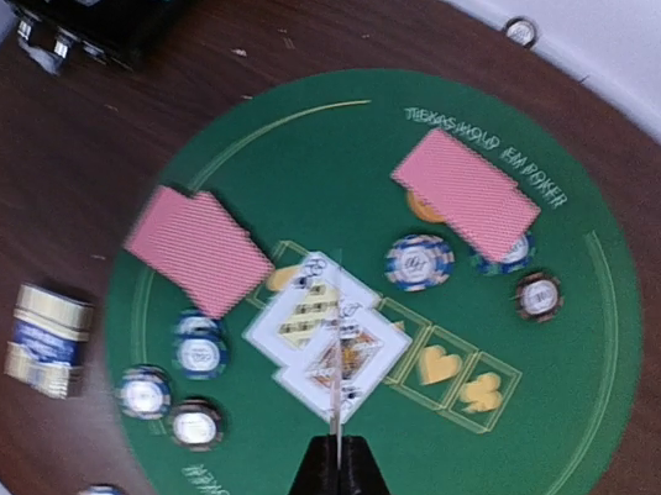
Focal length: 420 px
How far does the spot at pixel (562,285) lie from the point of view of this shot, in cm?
33.1 centimetres

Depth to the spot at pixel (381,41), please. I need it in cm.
38.1 centimetres

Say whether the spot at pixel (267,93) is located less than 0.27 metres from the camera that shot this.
no

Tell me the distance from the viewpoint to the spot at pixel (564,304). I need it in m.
0.328 metres

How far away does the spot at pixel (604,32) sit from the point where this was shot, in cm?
32.6 centimetres

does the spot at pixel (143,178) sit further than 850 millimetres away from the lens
no

